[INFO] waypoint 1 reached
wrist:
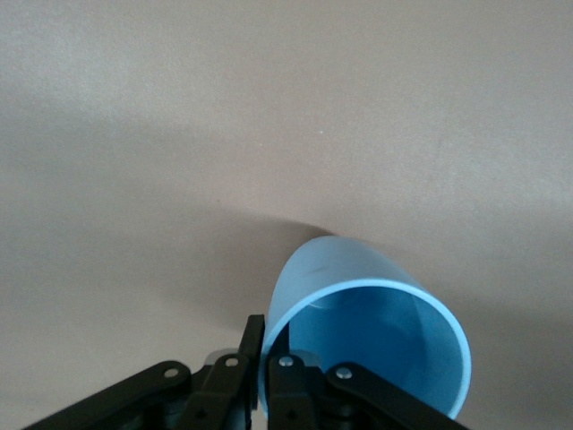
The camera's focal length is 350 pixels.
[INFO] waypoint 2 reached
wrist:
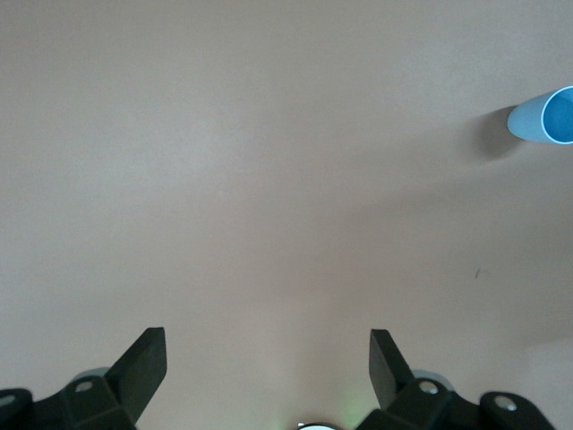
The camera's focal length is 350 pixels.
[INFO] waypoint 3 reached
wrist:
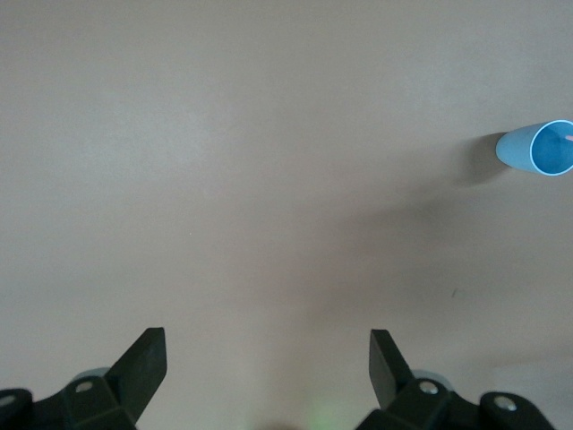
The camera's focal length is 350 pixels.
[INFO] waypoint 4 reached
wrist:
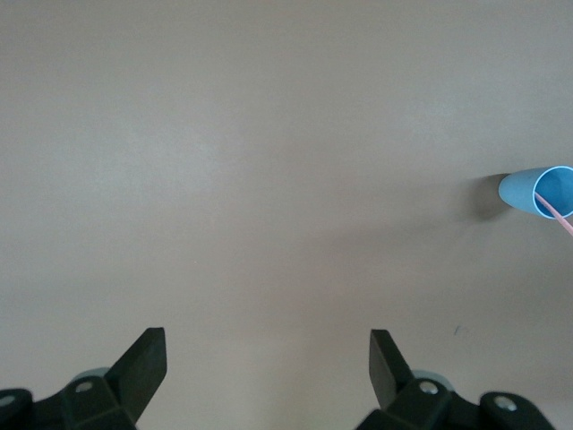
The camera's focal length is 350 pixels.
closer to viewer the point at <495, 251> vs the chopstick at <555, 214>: the chopstick at <555, 214>
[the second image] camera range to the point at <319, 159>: 604mm
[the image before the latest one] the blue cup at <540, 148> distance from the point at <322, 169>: 364mm
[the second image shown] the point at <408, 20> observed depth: 555mm
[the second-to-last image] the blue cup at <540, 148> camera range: 572mm
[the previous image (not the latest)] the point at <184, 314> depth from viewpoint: 647mm
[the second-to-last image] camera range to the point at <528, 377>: 685mm
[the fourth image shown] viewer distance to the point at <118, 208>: 603mm
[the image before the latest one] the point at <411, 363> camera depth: 675mm
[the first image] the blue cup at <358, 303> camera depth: 224mm
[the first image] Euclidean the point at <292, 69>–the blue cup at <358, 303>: 151mm
